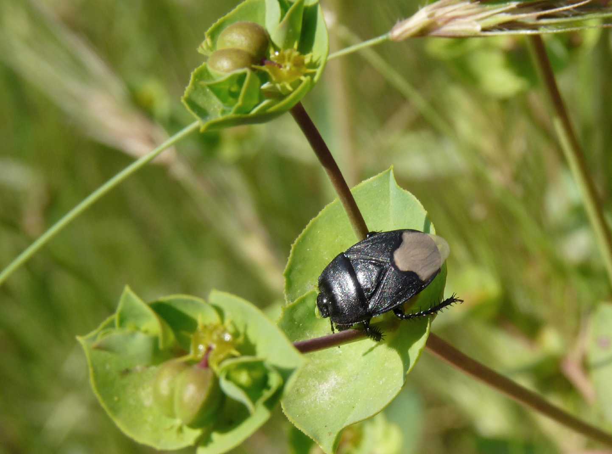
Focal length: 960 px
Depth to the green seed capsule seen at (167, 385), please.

Somewhere near 6.4 cm.

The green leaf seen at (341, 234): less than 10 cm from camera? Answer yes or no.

yes

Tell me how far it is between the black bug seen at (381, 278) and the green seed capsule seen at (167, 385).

The distance is about 1.7 cm.

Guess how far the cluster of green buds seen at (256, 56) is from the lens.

Estimated at 6.6 cm.

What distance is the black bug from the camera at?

That's 7.0 cm.

